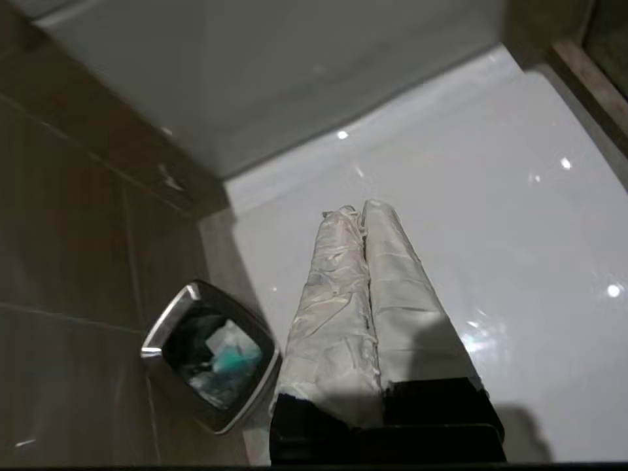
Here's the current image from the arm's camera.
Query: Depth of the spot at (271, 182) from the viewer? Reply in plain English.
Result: Looking through the camera, the spot at (271, 182) is about 54.0 centimetres away.
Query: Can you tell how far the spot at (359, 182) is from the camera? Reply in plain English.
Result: The distance between the lens and the spot at (359, 182) is 47.8 centimetres.
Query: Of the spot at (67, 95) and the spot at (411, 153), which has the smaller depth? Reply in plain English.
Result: Of the spot at (67, 95) and the spot at (411, 153), the camera is closer to the spot at (411, 153).
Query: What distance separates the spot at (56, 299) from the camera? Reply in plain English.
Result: The image puts the spot at (56, 299) at a depth of 59.3 centimetres.
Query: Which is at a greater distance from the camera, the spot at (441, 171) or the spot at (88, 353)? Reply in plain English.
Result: Measured from the camera, the farther of the spot at (441, 171) and the spot at (88, 353) is the spot at (88, 353).
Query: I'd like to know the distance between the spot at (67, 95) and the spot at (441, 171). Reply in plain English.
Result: Going straight from the spot at (67, 95) to the spot at (441, 171) covers 59.6 centimetres.
